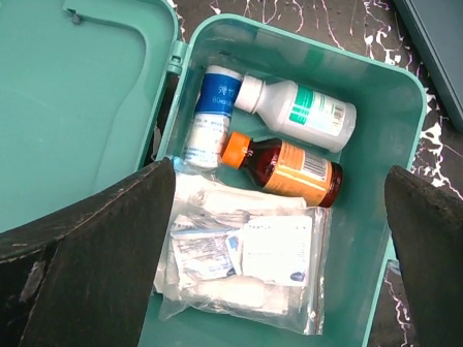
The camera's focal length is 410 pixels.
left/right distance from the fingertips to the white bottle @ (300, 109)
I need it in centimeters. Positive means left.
-1.5
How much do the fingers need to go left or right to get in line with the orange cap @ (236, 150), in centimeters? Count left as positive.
3.6
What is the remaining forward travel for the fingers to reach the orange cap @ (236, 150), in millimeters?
111
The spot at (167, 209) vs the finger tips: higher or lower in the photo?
lower
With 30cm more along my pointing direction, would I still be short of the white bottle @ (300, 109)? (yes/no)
no
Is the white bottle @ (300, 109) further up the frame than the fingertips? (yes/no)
yes
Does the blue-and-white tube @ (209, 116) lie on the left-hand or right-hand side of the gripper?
left
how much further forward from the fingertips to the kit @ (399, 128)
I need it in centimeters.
9.8
